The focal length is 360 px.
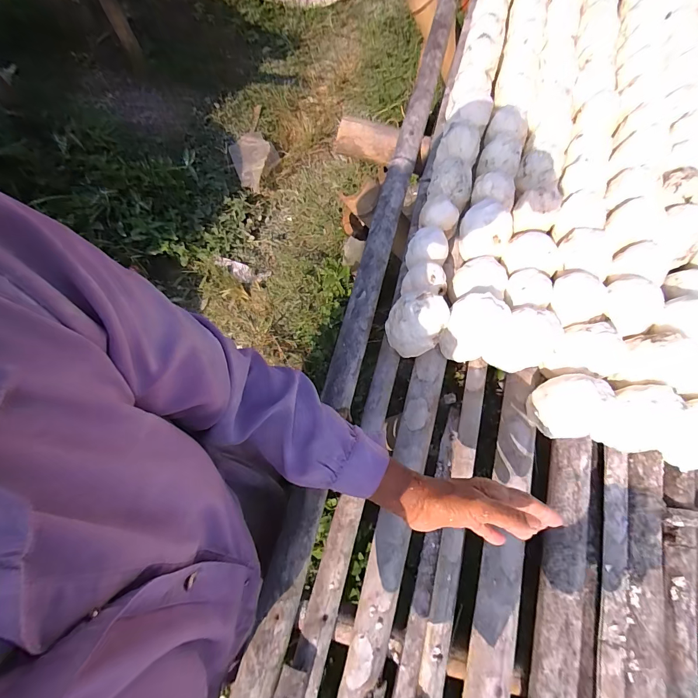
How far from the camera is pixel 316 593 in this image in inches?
18.08

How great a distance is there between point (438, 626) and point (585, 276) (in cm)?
51.2

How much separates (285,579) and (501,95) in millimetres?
871

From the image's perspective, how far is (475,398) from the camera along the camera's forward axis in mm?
551

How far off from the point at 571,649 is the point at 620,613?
8.2 centimetres

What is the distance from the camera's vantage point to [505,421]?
0.54 metres

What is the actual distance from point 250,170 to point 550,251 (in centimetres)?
122.7

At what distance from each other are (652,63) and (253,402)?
36.39 inches

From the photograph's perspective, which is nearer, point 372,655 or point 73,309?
point 73,309

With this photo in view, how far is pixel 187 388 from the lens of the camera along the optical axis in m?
0.26

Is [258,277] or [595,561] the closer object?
[595,561]

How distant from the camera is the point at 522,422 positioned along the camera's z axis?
20.92 inches

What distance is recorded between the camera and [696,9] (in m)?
0.73

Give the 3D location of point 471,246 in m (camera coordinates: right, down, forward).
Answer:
(0.197, -0.164, 0.580)

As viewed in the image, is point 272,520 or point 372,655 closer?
point 372,655

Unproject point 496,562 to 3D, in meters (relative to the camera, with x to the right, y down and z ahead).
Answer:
(0.192, 0.278, 0.470)

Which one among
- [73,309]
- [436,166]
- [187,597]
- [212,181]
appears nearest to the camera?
[73,309]

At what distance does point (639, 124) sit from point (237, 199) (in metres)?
1.20

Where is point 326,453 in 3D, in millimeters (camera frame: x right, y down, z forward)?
(-23, 105, 363)

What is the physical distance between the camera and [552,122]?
64.2 cm

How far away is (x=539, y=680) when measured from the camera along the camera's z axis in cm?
42.7

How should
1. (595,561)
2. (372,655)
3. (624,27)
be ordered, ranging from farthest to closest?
(624,27) > (595,561) > (372,655)

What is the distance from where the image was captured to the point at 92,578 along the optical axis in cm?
15.9
